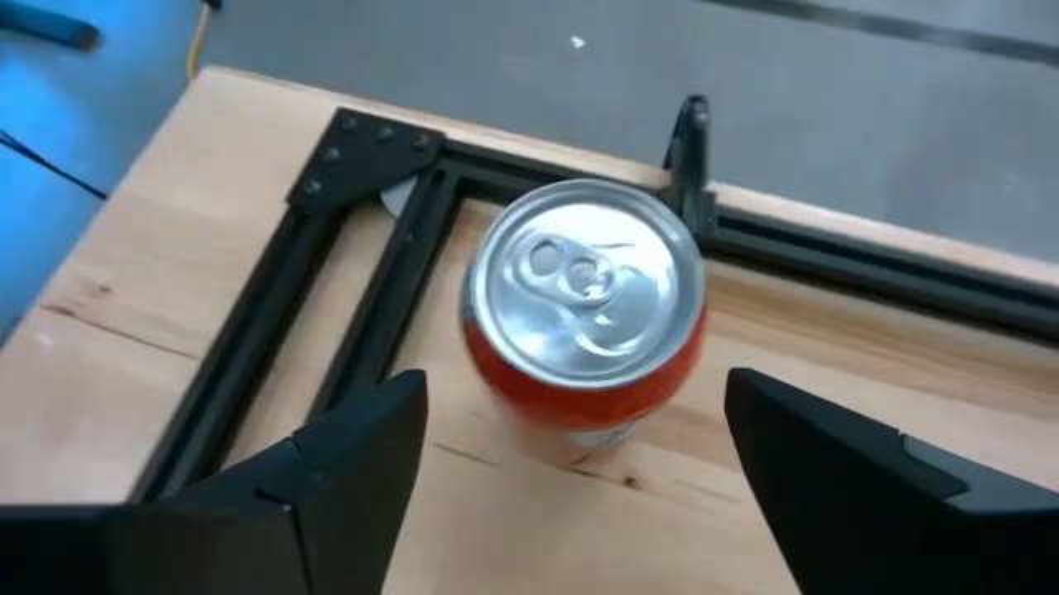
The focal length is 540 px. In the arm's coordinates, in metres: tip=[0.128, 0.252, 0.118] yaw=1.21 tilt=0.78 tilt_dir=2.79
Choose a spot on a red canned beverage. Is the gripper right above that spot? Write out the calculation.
Red canned beverage: pixel (586, 273)
Going straight down, the gripper lands at: (577, 412)
Offset right in the image ≈ 0.003 m
Offset up in the image ≈ 0.032 m
Image right, in the arm's axes = (cos(yaw), sin(yaw)) = (cos(1.21), sin(1.21)) = (0.353, 0.936)
Image up, in the arm's axes = (-sin(yaw), cos(yaw)) = (-0.936, 0.353)
Move = offset right × image right + offset up × image up = 0.003 × (0.353, 0.936) + 0.032 × (-0.936, 0.353) = (-0.029, 0.014) m
Goal = tip + move = (0.128, 0.252) + (-0.029, 0.014) = (0.099, 0.266) m
Distance to move = √((-0.029)² + 0.014²) = 0.032 m
Lined up (within 0.02 m)? 0.032 ≥ 0.02, so no
